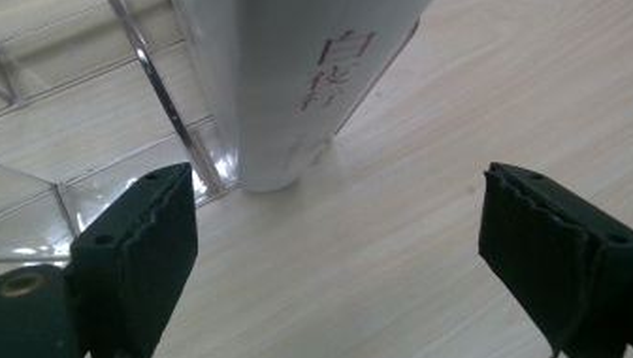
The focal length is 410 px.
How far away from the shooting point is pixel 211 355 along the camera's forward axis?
22.6 centimetres

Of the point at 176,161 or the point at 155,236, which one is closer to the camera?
the point at 155,236

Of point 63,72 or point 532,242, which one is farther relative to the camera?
point 63,72

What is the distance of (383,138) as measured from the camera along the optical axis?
263mm

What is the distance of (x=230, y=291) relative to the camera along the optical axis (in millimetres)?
232

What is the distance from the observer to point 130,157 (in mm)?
233

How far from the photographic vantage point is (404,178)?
0.856ft

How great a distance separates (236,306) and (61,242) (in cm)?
10.3

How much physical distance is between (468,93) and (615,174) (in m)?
0.116

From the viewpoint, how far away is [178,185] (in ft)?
0.290

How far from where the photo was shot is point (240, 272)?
0.235 m

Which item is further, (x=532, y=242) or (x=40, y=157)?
(x=40, y=157)

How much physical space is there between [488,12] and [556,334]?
27.1cm

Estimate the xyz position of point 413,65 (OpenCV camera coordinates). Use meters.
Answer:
(0.065, -0.077, 0.274)

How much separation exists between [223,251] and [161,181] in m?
0.154

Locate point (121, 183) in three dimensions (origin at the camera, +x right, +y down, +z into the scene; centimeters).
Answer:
(-11.2, 0.3, 23.0)

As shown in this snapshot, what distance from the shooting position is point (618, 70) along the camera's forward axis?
0.301 meters
